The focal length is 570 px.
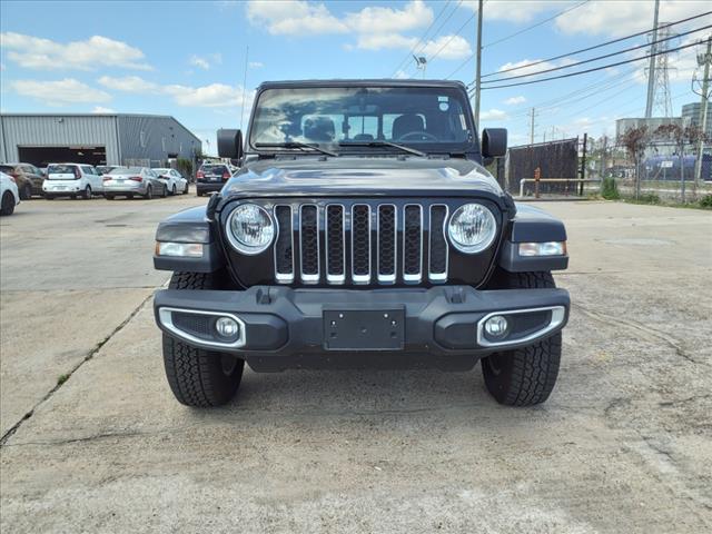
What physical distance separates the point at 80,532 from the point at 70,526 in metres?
0.07

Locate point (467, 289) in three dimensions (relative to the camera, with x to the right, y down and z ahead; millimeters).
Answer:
(503, 103, 2557)

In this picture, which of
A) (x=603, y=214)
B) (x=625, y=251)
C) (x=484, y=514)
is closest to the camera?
(x=484, y=514)

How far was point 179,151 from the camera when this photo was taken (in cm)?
5809

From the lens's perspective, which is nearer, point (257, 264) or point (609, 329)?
point (257, 264)

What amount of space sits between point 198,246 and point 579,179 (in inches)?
806

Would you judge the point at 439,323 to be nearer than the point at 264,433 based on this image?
Yes

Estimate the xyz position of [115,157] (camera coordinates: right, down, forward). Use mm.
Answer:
(-18197, -8279, 42969)

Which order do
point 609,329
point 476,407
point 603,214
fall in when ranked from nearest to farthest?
point 476,407 → point 609,329 → point 603,214

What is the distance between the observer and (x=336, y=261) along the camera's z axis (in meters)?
2.66

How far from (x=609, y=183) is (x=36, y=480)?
2147 centimetres

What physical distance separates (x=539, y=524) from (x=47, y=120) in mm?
47293

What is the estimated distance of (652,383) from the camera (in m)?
3.59

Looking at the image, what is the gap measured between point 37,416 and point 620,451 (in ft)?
10.4

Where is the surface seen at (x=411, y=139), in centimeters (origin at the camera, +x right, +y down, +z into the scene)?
(38, -88, 391)

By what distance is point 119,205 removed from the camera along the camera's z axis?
810 inches

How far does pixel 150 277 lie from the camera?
283 inches

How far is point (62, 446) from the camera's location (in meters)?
2.93

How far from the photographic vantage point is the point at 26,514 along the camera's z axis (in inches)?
93.4

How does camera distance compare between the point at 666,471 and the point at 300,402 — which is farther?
the point at 300,402

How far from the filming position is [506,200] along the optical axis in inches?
108

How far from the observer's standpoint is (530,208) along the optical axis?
10.3 ft

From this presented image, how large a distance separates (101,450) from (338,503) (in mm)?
1316
